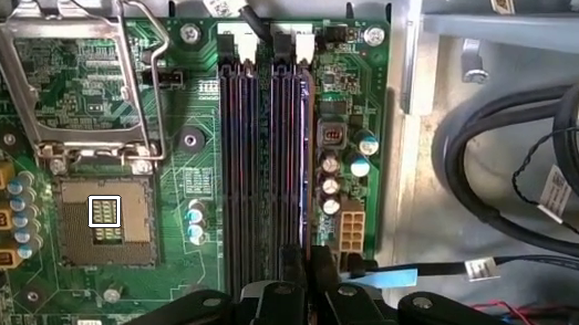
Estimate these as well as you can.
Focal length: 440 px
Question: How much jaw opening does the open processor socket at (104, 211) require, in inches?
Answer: 1.6 in

